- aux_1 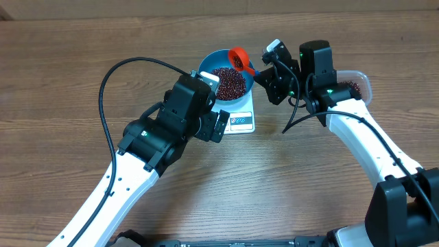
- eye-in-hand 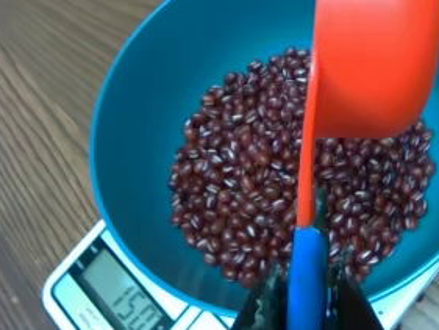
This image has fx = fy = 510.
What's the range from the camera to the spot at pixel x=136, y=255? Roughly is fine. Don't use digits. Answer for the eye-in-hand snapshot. Nineteen centimetres
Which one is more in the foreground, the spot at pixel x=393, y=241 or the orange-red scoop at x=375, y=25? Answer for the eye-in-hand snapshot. The orange-red scoop at x=375, y=25
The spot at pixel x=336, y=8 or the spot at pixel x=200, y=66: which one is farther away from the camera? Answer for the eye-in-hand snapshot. The spot at pixel x=200, y=66
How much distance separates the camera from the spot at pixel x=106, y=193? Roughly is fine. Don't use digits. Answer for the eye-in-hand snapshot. Twenty-one centimetres
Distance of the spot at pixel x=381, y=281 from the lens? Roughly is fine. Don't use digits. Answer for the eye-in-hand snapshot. Twenty-one centimetres
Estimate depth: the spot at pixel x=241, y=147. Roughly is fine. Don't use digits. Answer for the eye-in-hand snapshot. Twenty-five centimetres
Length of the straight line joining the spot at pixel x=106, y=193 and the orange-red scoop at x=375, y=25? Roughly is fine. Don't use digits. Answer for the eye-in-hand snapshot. Fourteen centimetres
